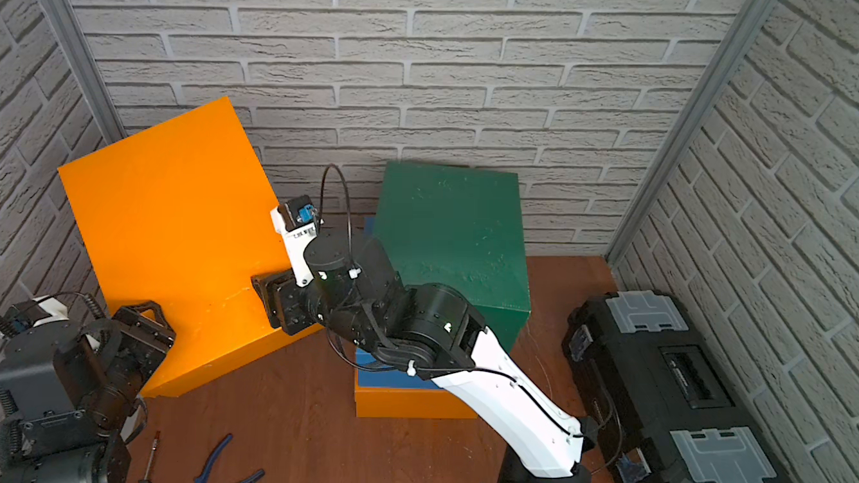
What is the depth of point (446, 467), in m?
0.884
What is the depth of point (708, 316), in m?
0.920
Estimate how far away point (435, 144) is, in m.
1.032
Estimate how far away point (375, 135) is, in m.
1.012
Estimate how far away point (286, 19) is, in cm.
82.8
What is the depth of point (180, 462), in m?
0.880
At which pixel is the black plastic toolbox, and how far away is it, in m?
(672, 435), 0.739 m
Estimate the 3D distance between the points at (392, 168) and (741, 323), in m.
0.693
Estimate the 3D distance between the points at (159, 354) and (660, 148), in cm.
109.7
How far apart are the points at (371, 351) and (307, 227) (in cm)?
15.3
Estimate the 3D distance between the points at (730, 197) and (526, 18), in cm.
50.1
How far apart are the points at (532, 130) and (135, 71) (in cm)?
81.8
